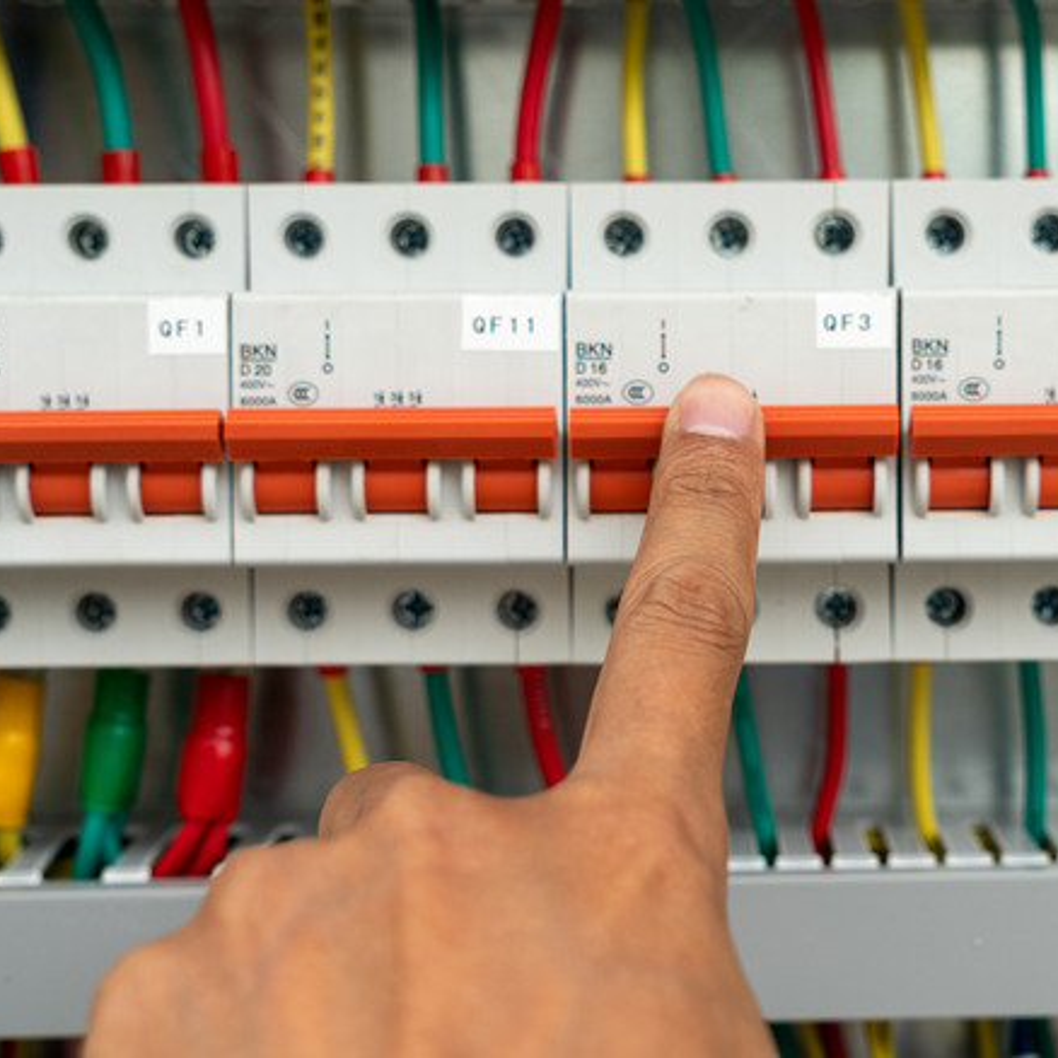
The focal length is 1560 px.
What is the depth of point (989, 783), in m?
0.308
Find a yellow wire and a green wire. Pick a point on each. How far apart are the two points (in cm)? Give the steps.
Yellow wire: at (921, 752), depth ≈ 28.8 cm
Green wire: at (754, 769), depth ≈ 28.6 cm
Difference in the image plane ≈ 3.1 cm
Depth difference = 28.8 - 28.6 = 0.2 cm
Distance = √(difference in the image plane² + depth difference²) = √(3.1² + 0.2²) = 3.1 cm
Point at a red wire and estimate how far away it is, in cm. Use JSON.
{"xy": [832, 757], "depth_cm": 28.9}
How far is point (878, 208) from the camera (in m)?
0.260
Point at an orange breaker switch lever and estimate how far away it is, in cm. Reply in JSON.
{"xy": [56, 457], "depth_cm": 24.5}
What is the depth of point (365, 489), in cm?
24.9
